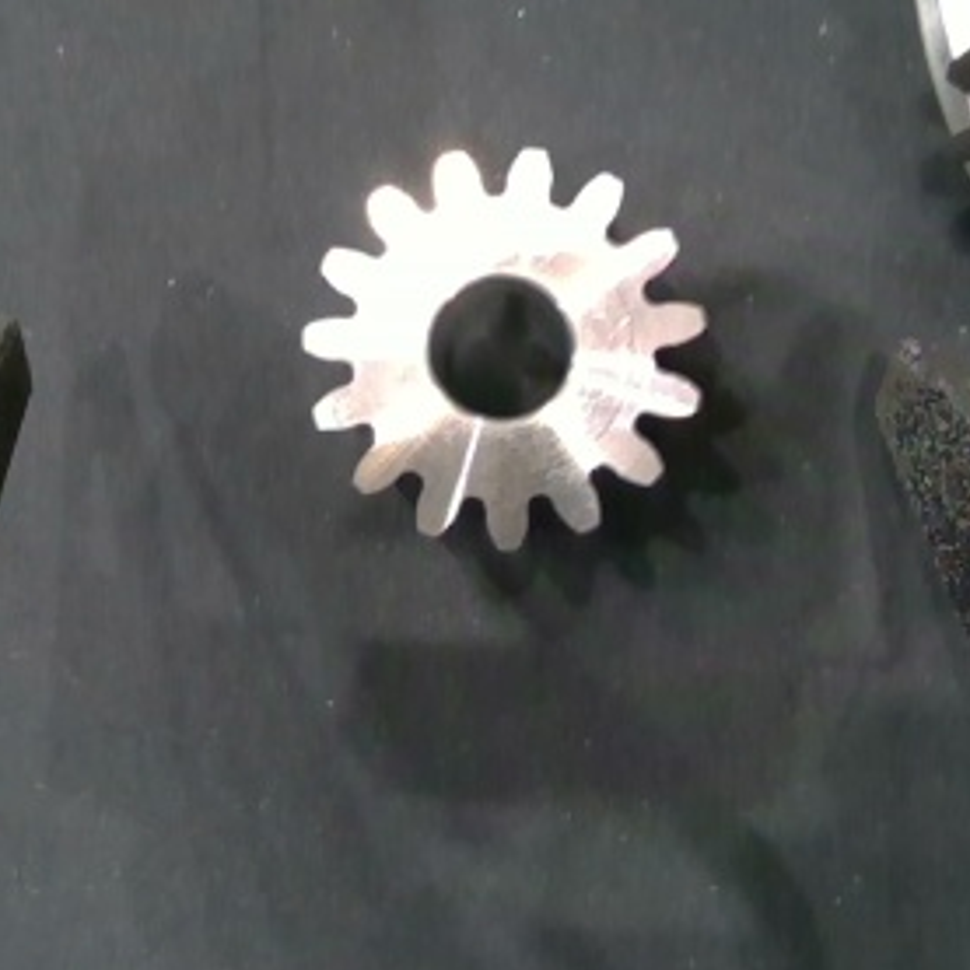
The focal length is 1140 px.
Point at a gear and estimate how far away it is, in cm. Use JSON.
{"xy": [488, 239], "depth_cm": 12.3}
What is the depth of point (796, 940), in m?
0.144
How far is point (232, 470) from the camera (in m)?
0.152
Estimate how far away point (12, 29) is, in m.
0.154
